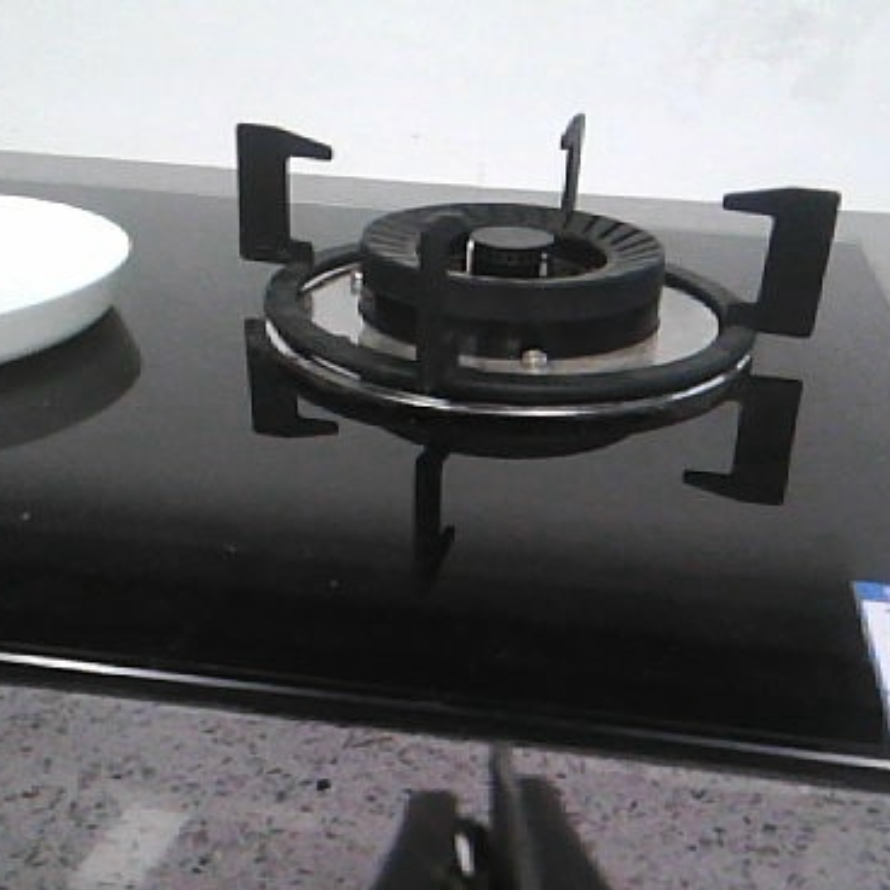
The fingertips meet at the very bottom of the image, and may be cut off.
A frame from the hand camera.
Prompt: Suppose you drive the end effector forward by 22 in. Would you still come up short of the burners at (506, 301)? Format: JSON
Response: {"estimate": false}

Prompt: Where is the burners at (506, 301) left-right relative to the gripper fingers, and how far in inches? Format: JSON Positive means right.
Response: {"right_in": 0.4}

